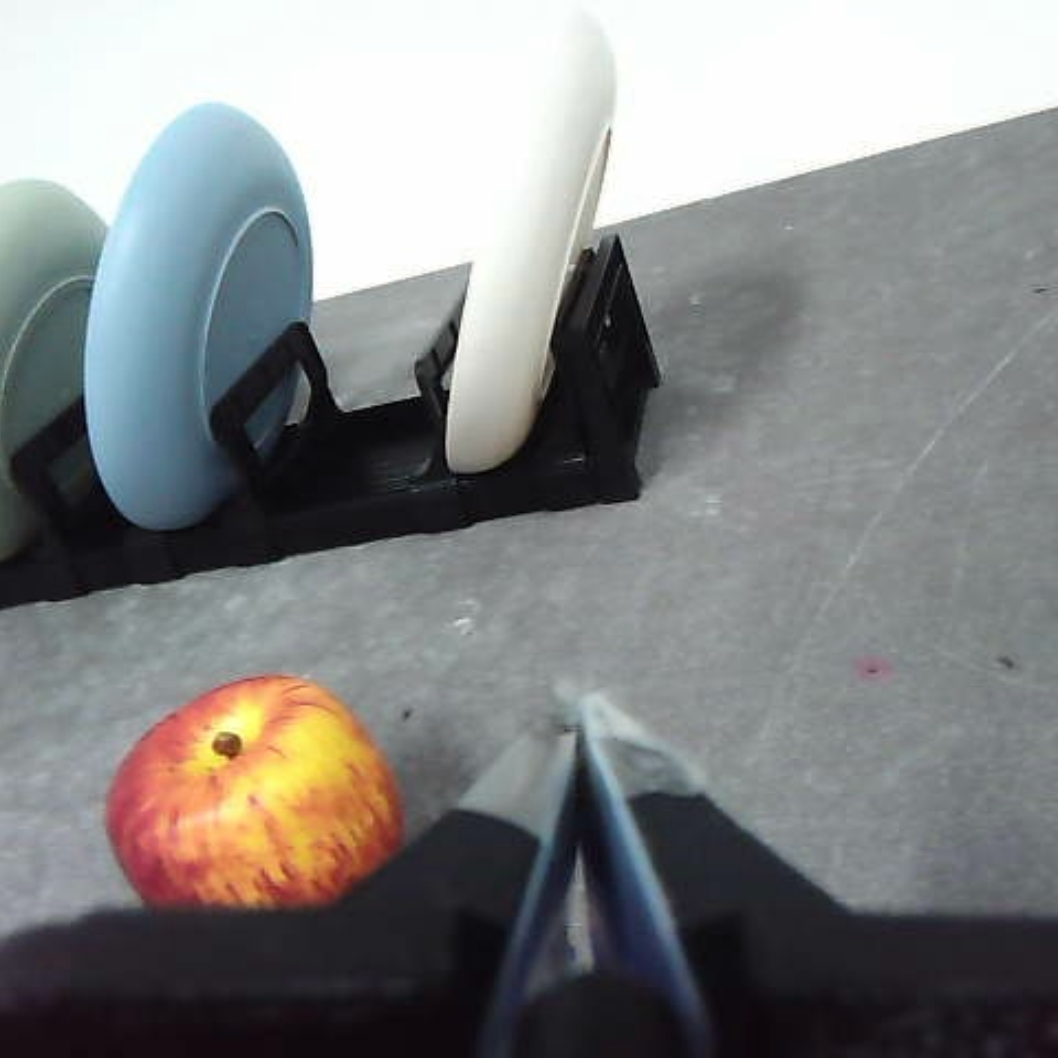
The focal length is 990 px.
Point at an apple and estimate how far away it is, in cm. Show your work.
Pixel: (252, 794)
Edge pixels: (109, 791), (397, 791)
Apparent size = 397 - 109 = 288 px
Actual size ~ 7.3 cm
Depth = focal length * actual size / apparent size = 990 * 7.3 / 288 = 25.1 cm
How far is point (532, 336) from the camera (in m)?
0.367
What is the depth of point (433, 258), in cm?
80.5
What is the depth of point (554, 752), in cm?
10.9
